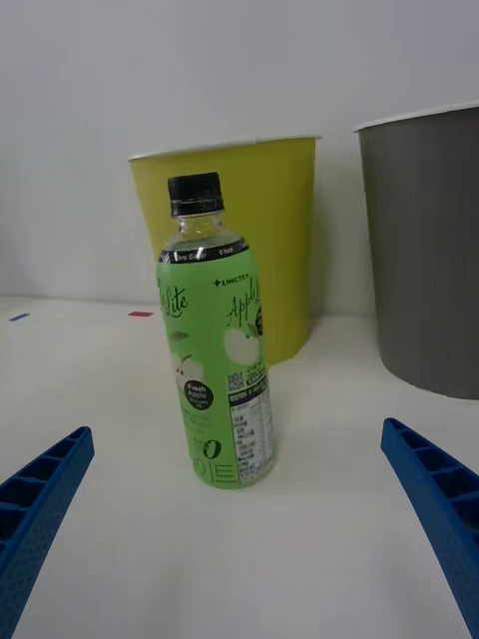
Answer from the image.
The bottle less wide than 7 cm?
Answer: yes
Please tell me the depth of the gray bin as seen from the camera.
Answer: around 28.7 cm
